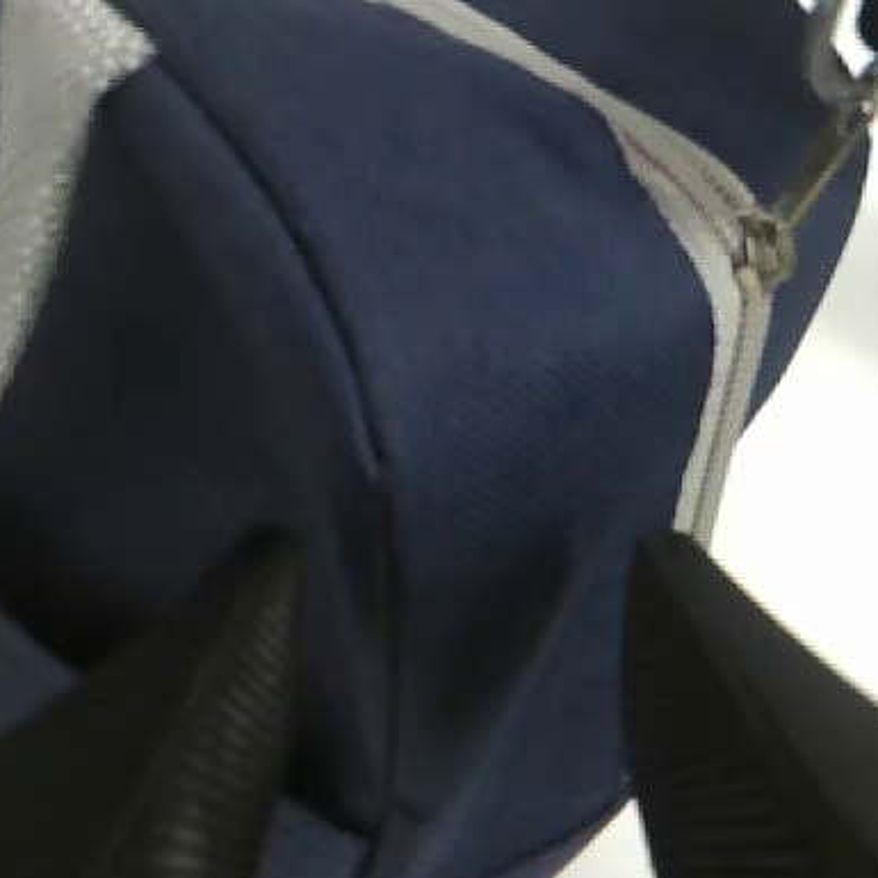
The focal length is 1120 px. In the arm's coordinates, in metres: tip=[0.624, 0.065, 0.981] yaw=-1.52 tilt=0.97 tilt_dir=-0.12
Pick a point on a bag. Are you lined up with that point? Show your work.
Bag: pixel (297, 293)
Where the gripper would land if it went straight down: (475, 641)
Error right in the picture ≈ -0.025 m
Error up in the picture ≈ 0.021 m
Picture right, in the arm's axes = (cos(yaw), sin(yaw)) = (cos(-1.52), sin(-1.52)) = (0.051, -0.999)
Picture up, in the arm's axes = (-sin(yaw), cos(yaw)) = (0.999, 0.051)
Move = error right * picture right + error up * picture up = -0.025 * (0.051, -0.999) + 0.021 * (0.999, 0.051) = (0.020, 0.026) m
New position = tip + move = (0.624, 0.065) + (0.020, 0.026) = (0.644, 0.091) m
Length of the move = sqrt(0.020^2 + 0.026^2) = 0.033 m
Lined up (within 0.02 m)? 0.033 >= 0.02, so no
